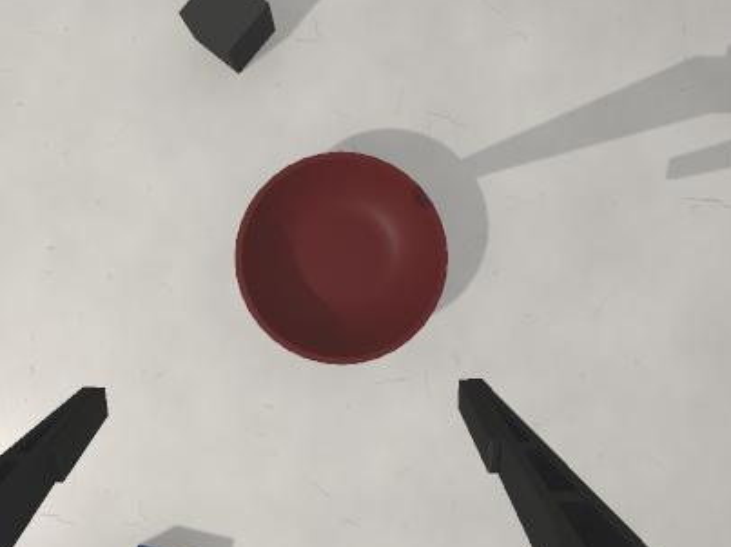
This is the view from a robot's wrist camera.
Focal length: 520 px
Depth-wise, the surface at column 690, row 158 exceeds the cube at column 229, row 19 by 4.7 centimetres.
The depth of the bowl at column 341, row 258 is 24.7 centimetres.
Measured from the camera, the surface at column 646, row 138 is 25.9 centimetres away.
